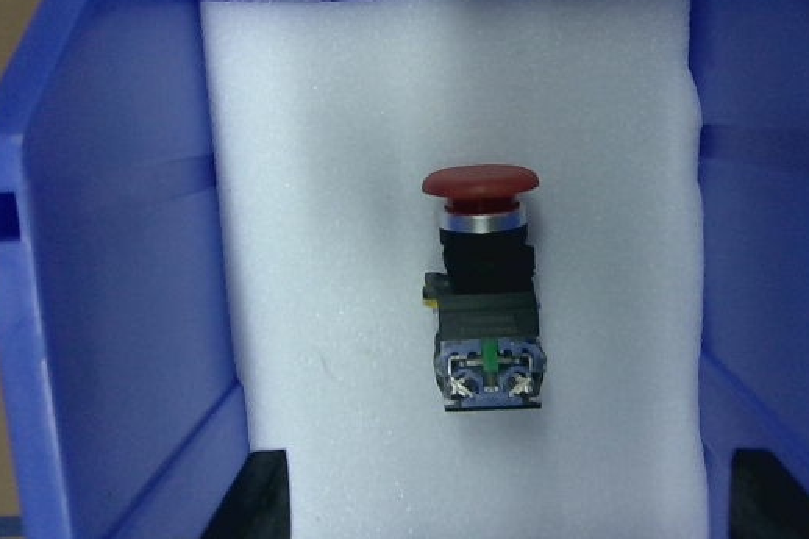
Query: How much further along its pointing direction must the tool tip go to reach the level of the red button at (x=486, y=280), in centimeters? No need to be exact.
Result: 8cm.
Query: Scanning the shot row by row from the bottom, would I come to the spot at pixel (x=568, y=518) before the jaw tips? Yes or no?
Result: Yes.
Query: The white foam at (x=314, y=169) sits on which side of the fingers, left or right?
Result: Left.
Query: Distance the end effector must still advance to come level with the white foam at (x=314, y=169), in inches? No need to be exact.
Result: 4in.
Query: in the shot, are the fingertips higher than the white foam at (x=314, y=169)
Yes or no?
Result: No.
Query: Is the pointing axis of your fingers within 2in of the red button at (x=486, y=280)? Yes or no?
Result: Yes.
